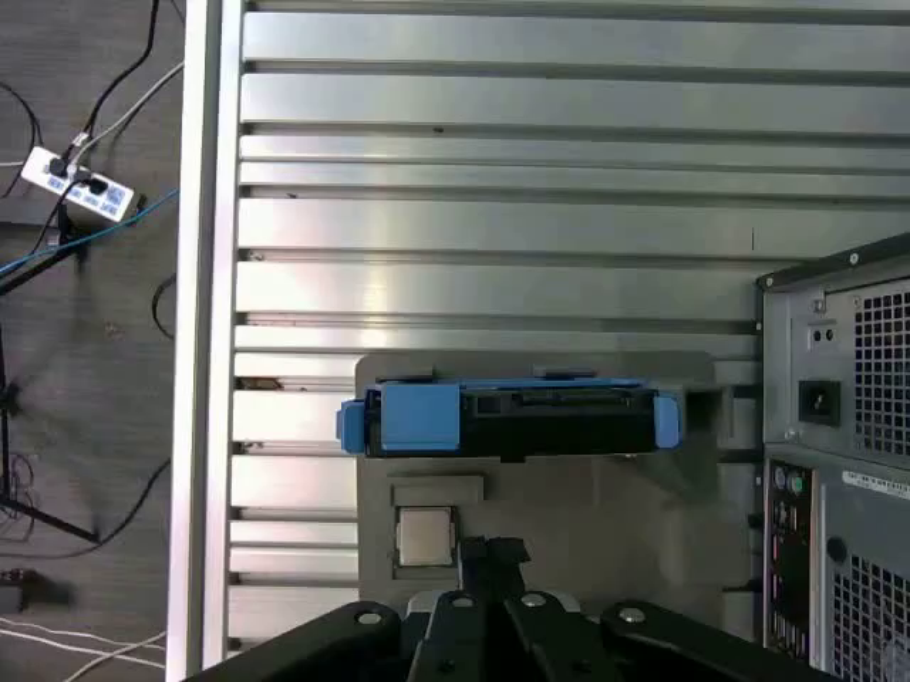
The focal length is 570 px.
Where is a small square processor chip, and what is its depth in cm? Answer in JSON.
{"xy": [424, 536], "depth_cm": 32.6}
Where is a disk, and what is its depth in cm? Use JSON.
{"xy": [505, 422], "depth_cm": 19.2}
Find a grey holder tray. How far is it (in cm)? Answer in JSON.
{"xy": [596, 510], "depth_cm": 33.7}
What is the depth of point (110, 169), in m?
1.197
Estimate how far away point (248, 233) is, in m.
0.352
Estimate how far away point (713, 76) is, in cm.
35.8
